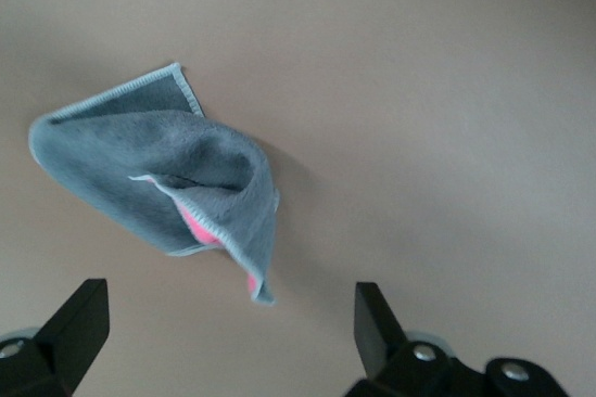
**Question:** From the fingertips, how would one move along the gripper's axes to arrive at the towel at [179, 179] in cm? Use a full sentence.
**Answer:** From the current fingertip position, the towel at [179, 179] is reached by moving 4.3 centimeters to the left, 2.0 centimeters up and 11.5 centimeters forward.

